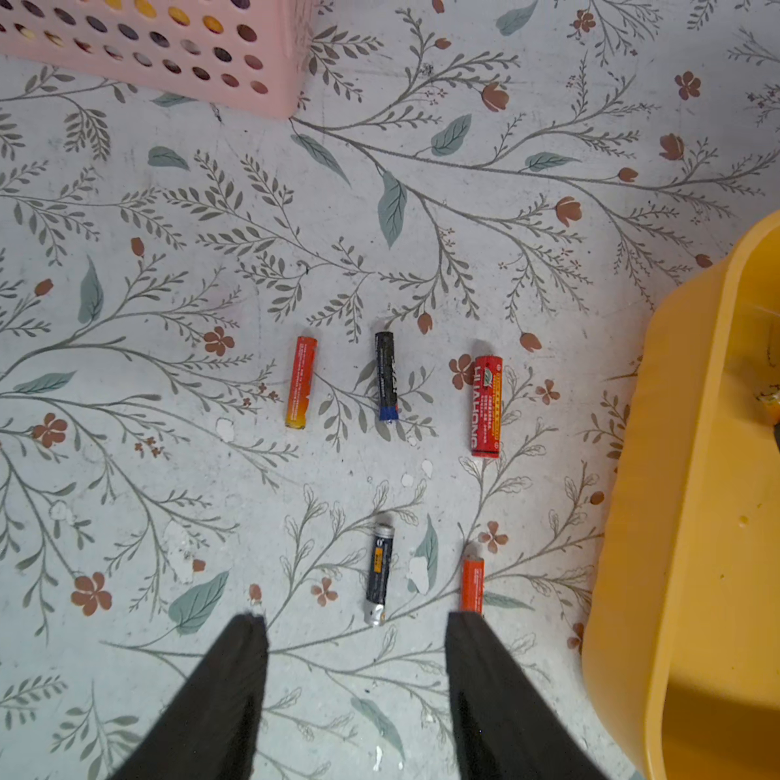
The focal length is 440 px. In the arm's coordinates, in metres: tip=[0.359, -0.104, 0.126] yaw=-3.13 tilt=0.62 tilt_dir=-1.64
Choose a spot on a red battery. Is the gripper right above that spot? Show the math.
Red battery: at (486, 390)
Going straight down, the gripper lands at: (354, 536)
Offset right in the picture ≈ 0.066 m
Offset up in the picture ≈ 0.067 m
Picture right, in the arm's axes = (cos(yaw), sin(yaw)) = (cos(-3.13), sin(-3.13)) = (-1.000, -0.012)
Picture up, in the arm's axes = (-sin(yaw), cos(yaw)) = (0.012, -1.000)
Move = offset right × picture right + offset up × picture up = 0.066 × (-1.000, -0.012) + 0.067 × (0.012, -1.000) = (-0.065, -0.068) m
New position = tip + move = (0.359, -0.104) + (-0.065, -0.068) = (0.294, -0.172) m
Length of the move = √((-0.065)² + (-0.068)²) = 0.094 m
Lined up (within 0.02 m)? 0.094 ≥ 0.02, so no
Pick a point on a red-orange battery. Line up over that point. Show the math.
Red-orange battery: at (303, 360)
Going straight down, the gripper lands at: (354, 536)
Offset right in the picture ≈ -0.025 m
Offset up in the picture ≈ 0.081 m
Picture right, in the arm's axes = (cos(yaw), sin(yaw)) = (cos(-3.13), sin(-3.13)) = (-1.000, -0.012)
Picture up, in the arm's axes = (-sin(yaw), cos(yaw)) = (0.012, -1.000)
Move = offset right × picture right + offset up × picture up = -0.025 × (-1.000, -0.012) + 0.081 × (0.012, -1.000) = (0.026, -0.081) m
New position = tip + move = (0.359, -0.104) + (0.026, -0.081) = (0.385, -0.185) m
Length of the move = √(0.026² + (-0.081)²) = 0.085 m
Lined up to begin with (within 0.02 m)? 0.085 ≥ 0.02, so no
